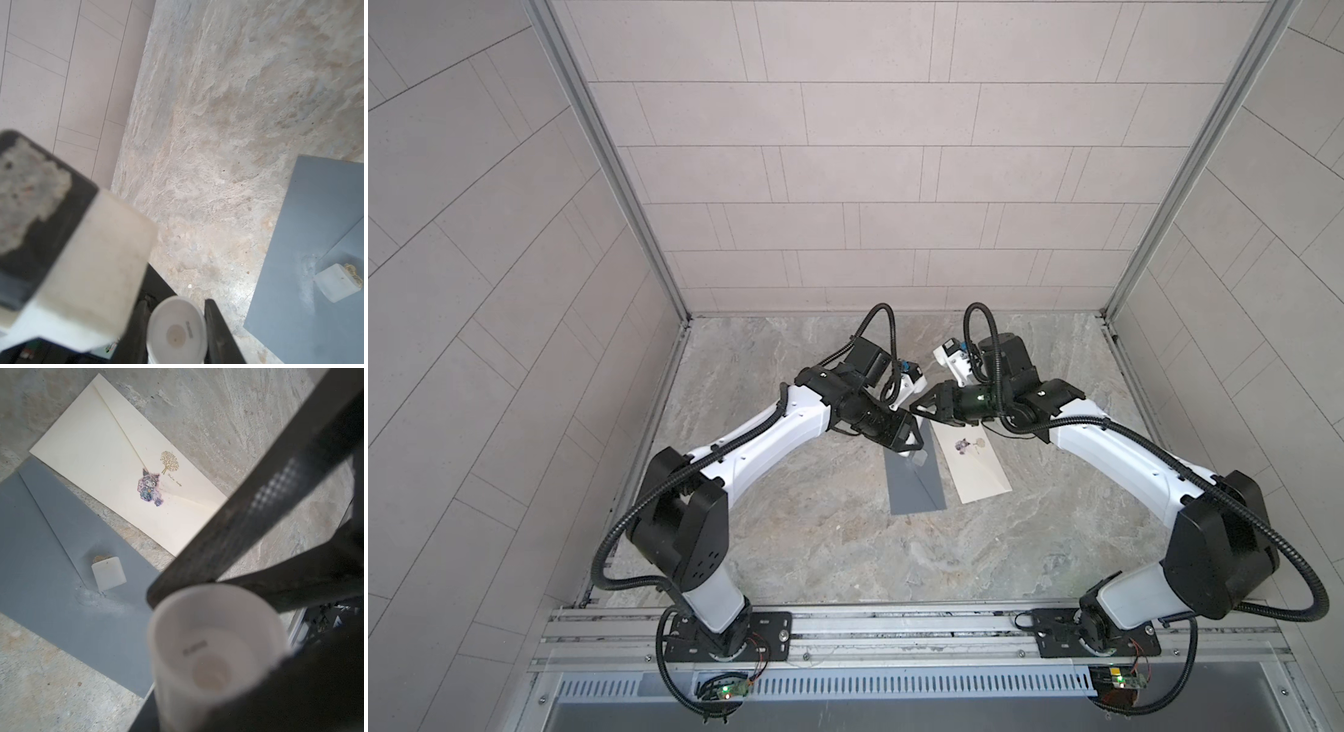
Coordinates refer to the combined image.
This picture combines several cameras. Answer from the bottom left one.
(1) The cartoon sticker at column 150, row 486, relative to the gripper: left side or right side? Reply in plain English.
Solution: To center on the cartoon sticker at column 150, row 486, the arm must translate left.
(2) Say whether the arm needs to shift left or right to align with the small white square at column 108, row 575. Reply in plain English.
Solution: The side of the gripper that the small white square at column 108, row 575 is on is the left.
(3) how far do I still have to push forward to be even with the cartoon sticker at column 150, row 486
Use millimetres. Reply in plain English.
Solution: Only counting the approach direction, the cartoon sticker at column 150, row 486 is forward of the fingertip plane by 200 mm.
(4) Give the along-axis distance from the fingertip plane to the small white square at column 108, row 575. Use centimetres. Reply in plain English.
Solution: The small white square at column 108, row 575 lies ahead of the gripper tips, along the gripper axis, by 13.1 cm.
